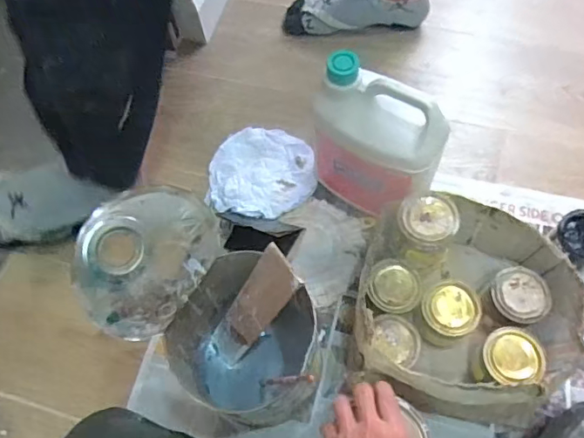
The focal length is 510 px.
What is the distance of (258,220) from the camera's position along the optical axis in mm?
785

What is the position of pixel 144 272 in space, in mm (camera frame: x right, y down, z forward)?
(-146, 53, 509)

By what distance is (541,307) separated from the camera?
648 mm

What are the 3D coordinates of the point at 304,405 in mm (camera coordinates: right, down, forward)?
(17, 249, 689)

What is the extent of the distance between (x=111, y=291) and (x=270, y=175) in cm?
40.6

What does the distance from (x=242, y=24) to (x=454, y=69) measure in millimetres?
432

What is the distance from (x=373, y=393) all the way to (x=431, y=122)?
319mm

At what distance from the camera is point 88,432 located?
51.3cm

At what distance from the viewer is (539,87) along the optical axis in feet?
2.973

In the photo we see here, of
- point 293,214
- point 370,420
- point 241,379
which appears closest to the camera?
point 370,420

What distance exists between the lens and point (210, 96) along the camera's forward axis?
0.954m

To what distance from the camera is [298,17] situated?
967mm

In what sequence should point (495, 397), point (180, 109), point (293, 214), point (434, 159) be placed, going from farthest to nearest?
point (180, 109) → point (293, 214) → point (434, 159) → point (495, 397)

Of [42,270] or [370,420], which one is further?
[42,270]

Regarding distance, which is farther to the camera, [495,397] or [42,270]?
[42,270]

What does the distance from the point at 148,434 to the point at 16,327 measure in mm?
375

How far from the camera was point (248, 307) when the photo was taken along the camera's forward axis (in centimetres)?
62.8

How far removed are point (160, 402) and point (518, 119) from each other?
0.737 metres

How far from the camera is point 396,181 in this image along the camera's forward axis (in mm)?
675

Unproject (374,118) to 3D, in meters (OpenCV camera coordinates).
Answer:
(0.104, -0.127, 0.648)

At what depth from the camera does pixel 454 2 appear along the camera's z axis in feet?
3.300

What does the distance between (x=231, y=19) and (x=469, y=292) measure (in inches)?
29.25

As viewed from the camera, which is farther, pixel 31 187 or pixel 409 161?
pixel 31 187
